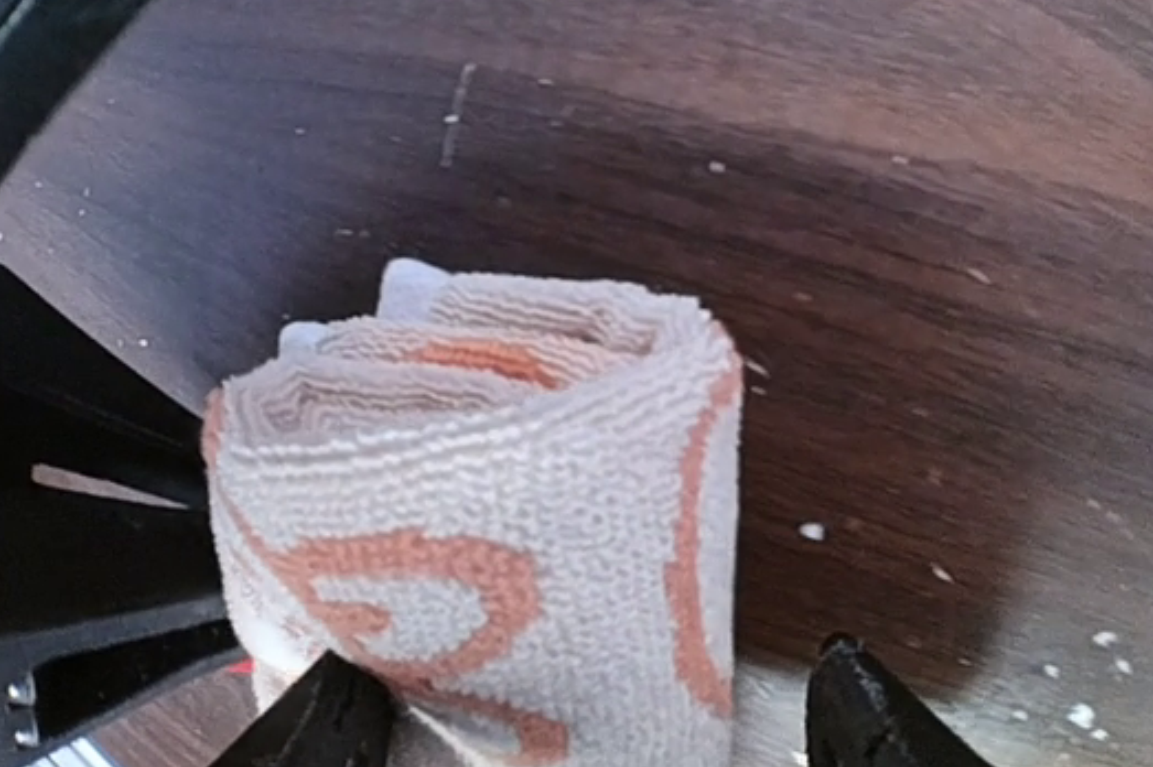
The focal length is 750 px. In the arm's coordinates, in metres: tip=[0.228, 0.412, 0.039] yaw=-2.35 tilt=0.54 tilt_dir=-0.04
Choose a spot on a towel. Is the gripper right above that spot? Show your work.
Towel: pixel (472, 481)
Spot straight below the gripper: (592, 680)
Error right in the picture ≈ -0.002 m
Error up in the picture ≈ 0.035 m
Picture right, in the arm's axes = (cos(yaw), sin(yaw)) = (cos(-2.35), sin(-2.35)) = (-0.703, -0.711)
Picture up, in the arm's axes = (-sin(yaw), cos(yaw)) = (0.711, -0.703)
Move = error right × picture right + error up × picture up = -0.002 × (-0.703, -0.711) + 0.035 × (0.711, -0.703) = (0.026, -0.023) m
Goal = tip + move = (0.228, 0.412) + (0.026, -0.023) = (0.254, 0.389) m
Distance to move = √(0.026² + (-0.023)²) = 0.035 m
Lined up (within 0.02 m)? 0.035 ≥ 0.02, so no
